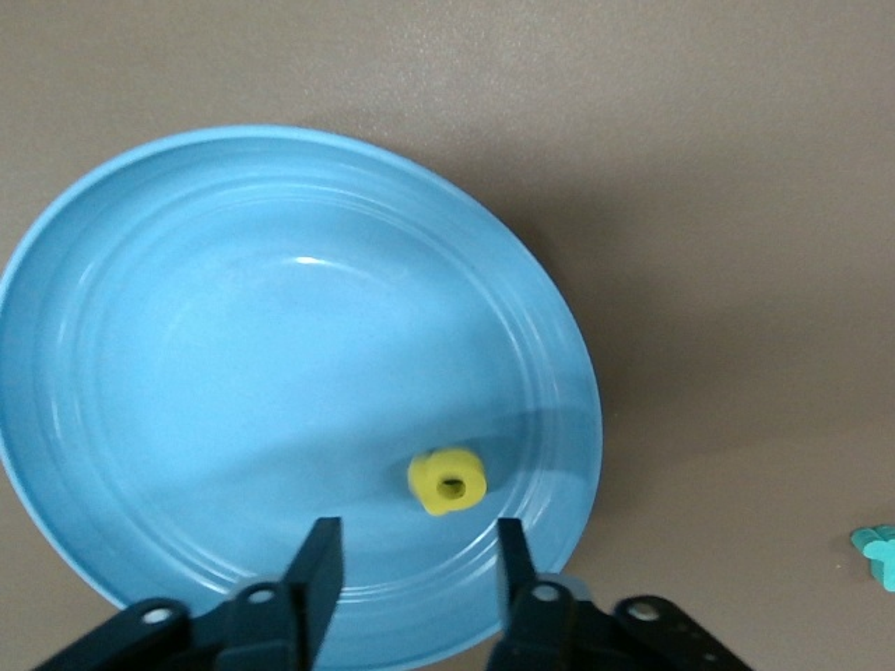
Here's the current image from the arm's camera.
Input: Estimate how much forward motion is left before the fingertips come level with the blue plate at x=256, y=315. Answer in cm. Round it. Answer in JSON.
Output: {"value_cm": 2}
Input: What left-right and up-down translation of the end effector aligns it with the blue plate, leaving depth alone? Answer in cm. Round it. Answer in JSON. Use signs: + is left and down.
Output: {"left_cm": 5, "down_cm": -7}
